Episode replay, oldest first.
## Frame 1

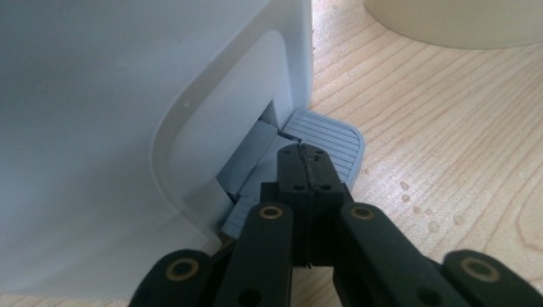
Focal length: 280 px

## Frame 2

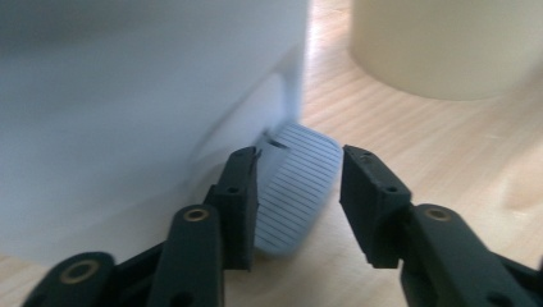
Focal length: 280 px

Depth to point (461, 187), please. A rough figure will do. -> around 15 cm
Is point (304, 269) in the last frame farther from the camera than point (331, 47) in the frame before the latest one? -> no
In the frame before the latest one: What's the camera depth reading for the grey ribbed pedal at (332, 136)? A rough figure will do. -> around 13 cm
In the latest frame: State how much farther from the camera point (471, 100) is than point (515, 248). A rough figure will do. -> around 5 cm
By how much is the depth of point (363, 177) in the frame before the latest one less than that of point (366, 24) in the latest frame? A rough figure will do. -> 6 cm
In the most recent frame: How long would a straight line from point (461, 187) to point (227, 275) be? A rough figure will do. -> around 13 cm
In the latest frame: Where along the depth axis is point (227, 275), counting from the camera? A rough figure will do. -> around 13 cm
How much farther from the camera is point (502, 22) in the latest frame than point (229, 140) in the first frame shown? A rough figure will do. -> 4 cm
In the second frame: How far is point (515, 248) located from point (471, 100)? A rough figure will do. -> around 10 cm
